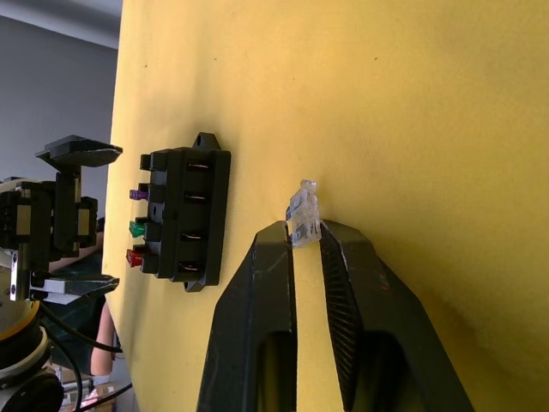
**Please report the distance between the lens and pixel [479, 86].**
Around 2.7 inches.

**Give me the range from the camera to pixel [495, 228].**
2.6 inches or so.

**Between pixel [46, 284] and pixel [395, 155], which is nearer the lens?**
Pixel [395, 155] is the nearer one.

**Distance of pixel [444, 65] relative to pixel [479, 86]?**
roughly 0.4 inches

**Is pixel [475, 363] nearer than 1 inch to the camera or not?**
No.

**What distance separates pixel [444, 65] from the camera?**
3.0 inches, roughly.

